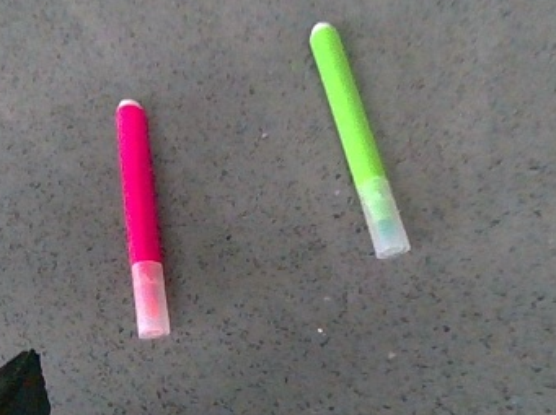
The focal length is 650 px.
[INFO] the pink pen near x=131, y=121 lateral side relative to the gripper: left
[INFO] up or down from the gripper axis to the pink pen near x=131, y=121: down
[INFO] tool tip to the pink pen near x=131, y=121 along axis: 10 inches
